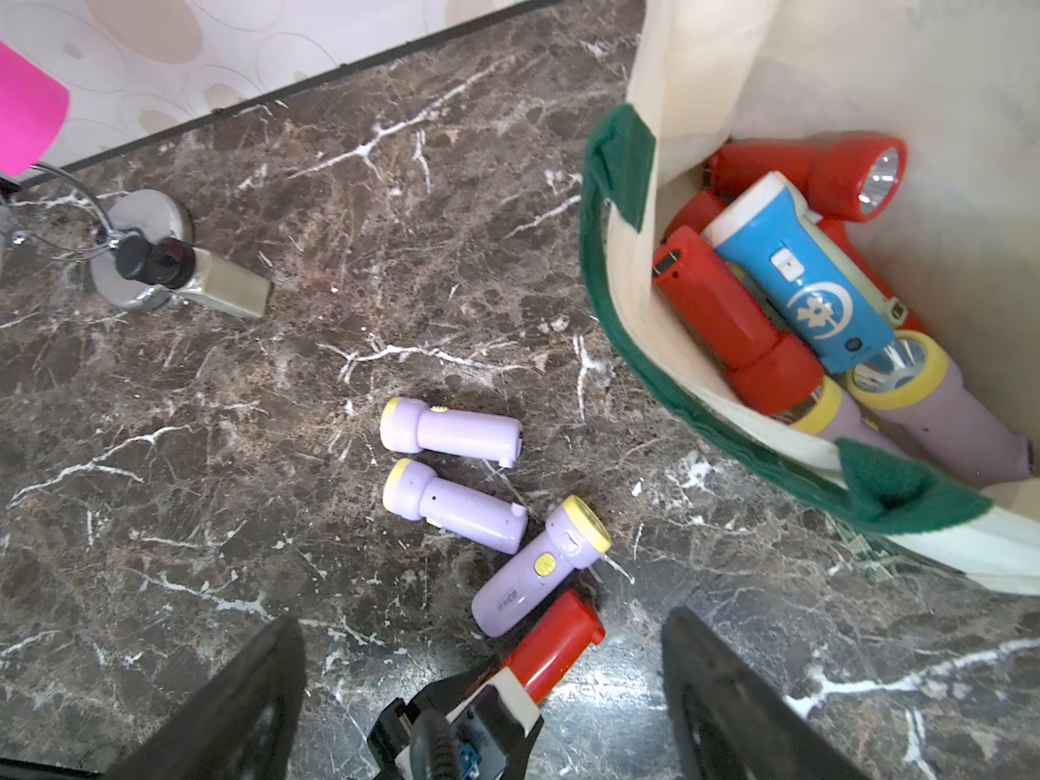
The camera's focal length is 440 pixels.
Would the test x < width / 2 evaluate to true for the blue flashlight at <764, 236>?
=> no
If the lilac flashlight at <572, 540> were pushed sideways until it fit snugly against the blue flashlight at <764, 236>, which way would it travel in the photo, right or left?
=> right
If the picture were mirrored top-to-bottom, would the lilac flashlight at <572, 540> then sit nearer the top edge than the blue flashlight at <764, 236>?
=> yes
